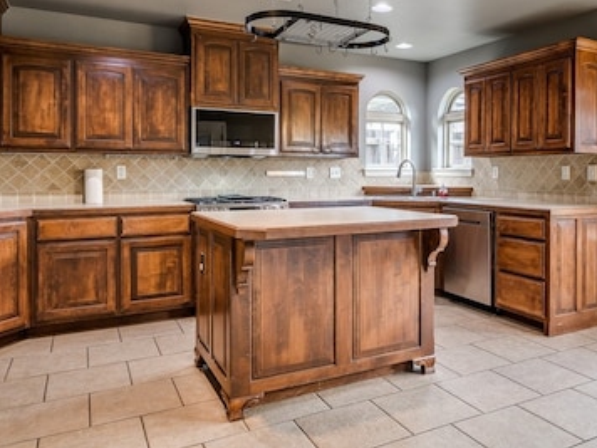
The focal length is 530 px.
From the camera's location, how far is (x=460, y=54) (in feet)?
18.3

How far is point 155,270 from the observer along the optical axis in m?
4.36

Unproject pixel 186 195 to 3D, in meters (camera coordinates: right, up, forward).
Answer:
(-1.00, 0.28, 5.06)

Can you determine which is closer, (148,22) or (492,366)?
(492,366)

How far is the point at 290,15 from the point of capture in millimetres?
2460

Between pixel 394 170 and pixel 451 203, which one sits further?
pixel 394 170

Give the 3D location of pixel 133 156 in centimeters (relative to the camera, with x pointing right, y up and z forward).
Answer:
(-142, 61, 487)

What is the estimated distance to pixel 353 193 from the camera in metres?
5.76

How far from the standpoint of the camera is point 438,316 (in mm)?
4395

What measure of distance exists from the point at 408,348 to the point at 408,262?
1.65ft

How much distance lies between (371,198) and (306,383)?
253cm

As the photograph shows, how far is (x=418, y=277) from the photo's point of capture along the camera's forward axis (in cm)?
308

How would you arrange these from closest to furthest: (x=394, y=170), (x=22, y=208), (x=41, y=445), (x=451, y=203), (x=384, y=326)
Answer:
(x=41, y=445) < (x=384, y=326) < (x=22, y=208) < (x=451, y=203) < (x=394, y=170)

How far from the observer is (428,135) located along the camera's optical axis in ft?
20.1

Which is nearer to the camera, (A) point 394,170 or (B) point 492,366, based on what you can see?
(B) point 492,366

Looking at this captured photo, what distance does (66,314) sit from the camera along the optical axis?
417cm

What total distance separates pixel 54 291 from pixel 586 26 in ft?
15.2

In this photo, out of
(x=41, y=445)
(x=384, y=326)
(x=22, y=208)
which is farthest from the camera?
(x=22, y=208)

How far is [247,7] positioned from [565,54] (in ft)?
8.43

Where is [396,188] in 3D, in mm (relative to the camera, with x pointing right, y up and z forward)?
(1120, 402, 5882)

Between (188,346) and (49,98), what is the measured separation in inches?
87.1

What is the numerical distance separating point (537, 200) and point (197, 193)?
3.14m

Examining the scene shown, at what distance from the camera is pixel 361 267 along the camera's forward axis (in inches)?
115
